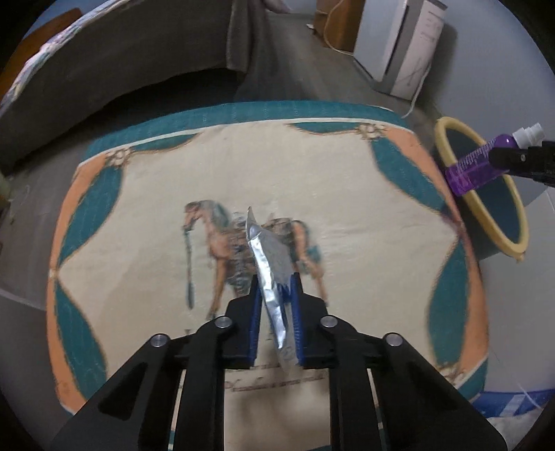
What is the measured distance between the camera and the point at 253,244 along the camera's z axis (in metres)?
0.115

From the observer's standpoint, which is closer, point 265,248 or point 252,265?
point 265,248

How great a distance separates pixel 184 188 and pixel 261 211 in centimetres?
8.4

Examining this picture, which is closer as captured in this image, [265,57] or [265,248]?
[265,248]

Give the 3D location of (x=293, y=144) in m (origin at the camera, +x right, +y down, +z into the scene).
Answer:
(0.018, -0.094, 0.225)

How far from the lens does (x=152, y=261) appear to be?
0.166 metres

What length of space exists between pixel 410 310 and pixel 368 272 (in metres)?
0.055

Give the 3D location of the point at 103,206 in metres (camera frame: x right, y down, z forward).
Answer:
(-0.201, -0.026, 0.185)

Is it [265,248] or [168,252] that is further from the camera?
[168,252]

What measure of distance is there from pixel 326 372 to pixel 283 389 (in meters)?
0.034

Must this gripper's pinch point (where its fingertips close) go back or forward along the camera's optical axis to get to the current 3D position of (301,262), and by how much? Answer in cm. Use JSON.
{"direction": "forward", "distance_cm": 4.2}

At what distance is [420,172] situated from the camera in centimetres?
21.6

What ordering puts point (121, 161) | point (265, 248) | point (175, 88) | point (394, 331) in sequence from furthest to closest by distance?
point (175, 88)
point (121, 161)
point (394, 331)
point (265, 248)

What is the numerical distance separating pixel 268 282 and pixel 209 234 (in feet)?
0.315

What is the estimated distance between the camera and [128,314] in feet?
0.468

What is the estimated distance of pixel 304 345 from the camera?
0.070 meters

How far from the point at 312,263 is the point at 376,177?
122 millimetres

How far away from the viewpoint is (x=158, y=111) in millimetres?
620

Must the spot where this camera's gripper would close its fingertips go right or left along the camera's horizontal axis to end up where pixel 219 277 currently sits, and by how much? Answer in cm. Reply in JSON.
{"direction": "left", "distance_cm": 4.7}

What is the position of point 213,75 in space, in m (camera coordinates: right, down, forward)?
(-0.288, -0.691, 0.744)

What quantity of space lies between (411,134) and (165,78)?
70.2cm

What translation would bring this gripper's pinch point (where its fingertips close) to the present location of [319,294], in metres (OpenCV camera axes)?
(0.034, 0.017, 0.032)

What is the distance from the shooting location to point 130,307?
5.73 inches

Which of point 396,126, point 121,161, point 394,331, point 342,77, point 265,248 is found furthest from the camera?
point 342,77

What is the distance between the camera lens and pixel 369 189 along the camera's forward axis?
0.205 metres

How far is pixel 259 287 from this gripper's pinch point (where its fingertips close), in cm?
2.8

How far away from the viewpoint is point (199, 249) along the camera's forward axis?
17.4cm
